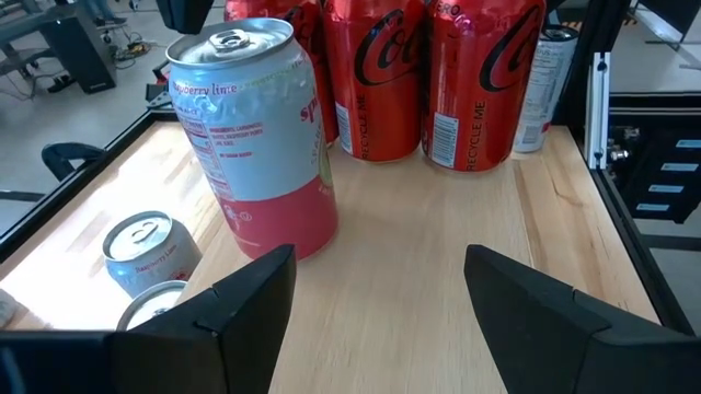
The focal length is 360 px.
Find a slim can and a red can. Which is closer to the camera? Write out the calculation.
Slim can: pixel (549, 70), depth ≈ 42.0 cm
Red can: pixel (483, 32), depth ≈ 18.6 cm
Comparison: 18.6 < 42.0
Closer to the camera: red can
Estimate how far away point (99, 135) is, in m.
2.562
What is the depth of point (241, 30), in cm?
15.5
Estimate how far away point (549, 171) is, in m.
0.471
